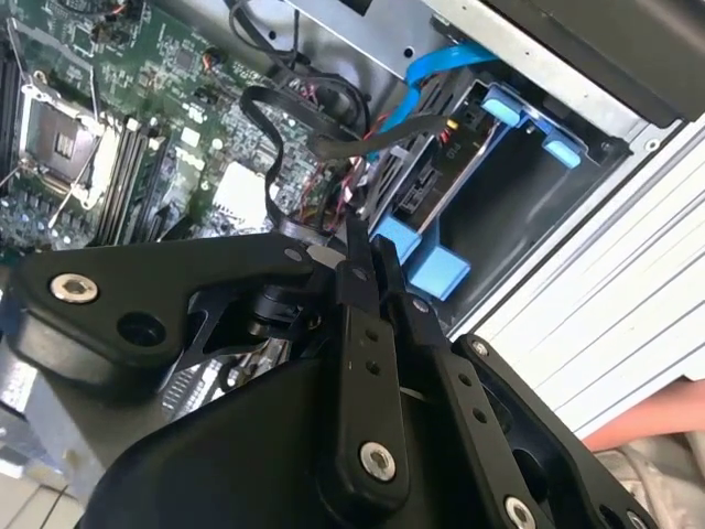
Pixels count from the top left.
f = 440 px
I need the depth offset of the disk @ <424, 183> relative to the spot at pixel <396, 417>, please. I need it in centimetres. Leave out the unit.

13.4

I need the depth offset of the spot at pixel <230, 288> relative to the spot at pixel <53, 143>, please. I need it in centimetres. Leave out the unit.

-28.3

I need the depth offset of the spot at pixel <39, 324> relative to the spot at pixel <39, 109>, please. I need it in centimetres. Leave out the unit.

-29.7

